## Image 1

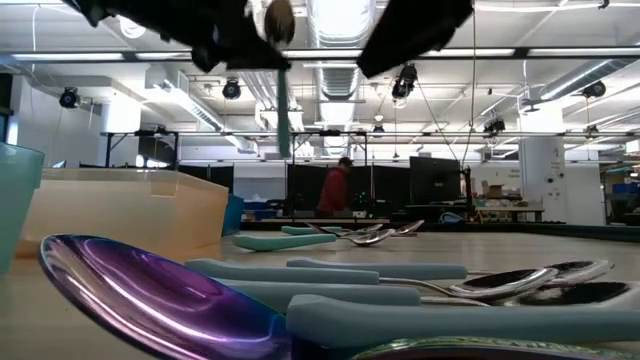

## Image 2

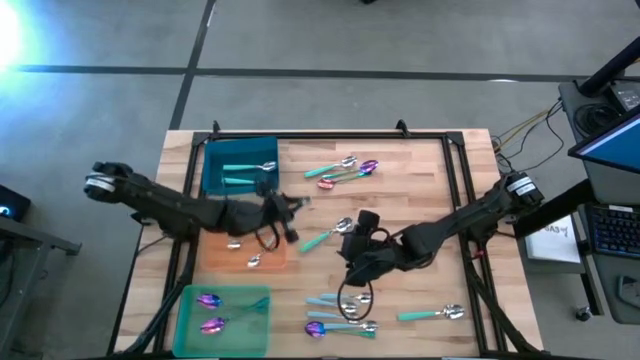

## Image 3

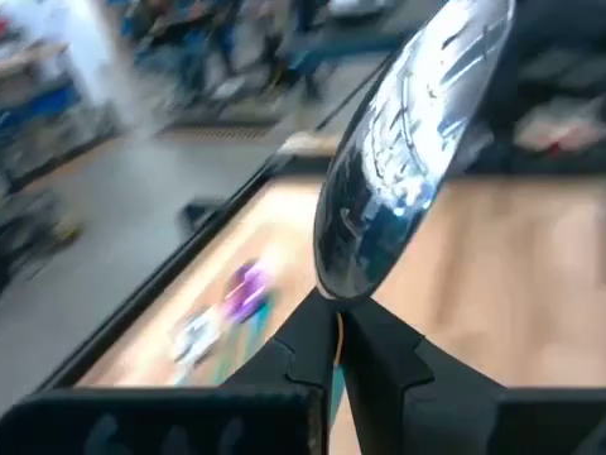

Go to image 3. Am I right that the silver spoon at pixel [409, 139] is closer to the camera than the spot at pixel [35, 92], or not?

Yes.

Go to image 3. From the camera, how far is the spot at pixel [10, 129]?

About 337 centimeters.

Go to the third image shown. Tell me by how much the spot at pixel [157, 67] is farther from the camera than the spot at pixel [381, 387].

About 479 centimeters.

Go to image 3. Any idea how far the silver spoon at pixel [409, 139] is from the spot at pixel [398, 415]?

About 5 centimeters.

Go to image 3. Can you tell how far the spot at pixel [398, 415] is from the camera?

About 6 centimeters.

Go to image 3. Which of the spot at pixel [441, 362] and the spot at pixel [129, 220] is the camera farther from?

The spot at pixel [129, 220].

